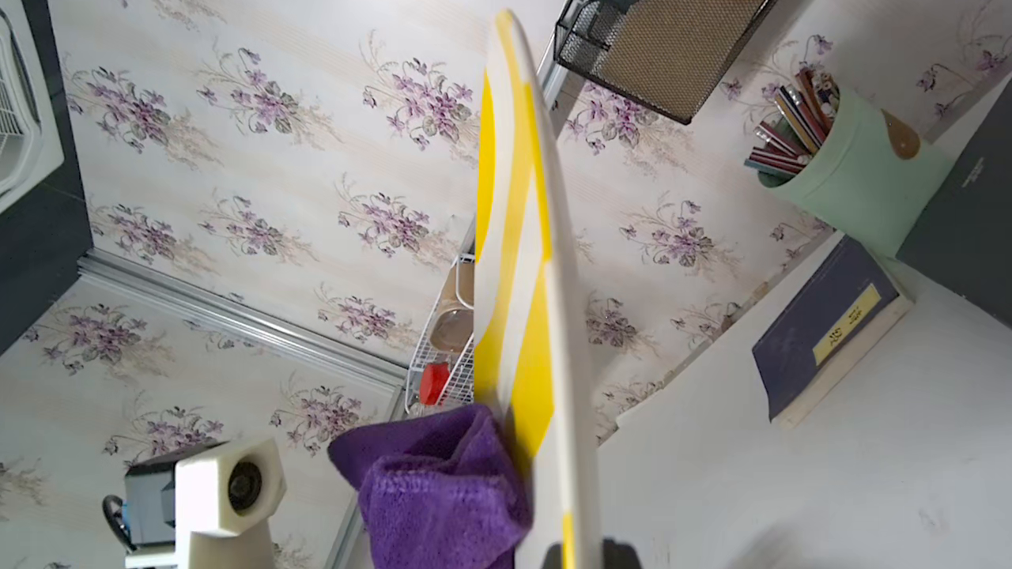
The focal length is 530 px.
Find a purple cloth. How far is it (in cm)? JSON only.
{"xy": [430, 471], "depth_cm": 17.7}
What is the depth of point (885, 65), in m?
0.567
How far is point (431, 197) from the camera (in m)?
0.764
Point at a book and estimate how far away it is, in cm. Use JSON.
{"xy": [852, 303], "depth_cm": 55.7}
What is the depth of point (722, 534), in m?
0.621
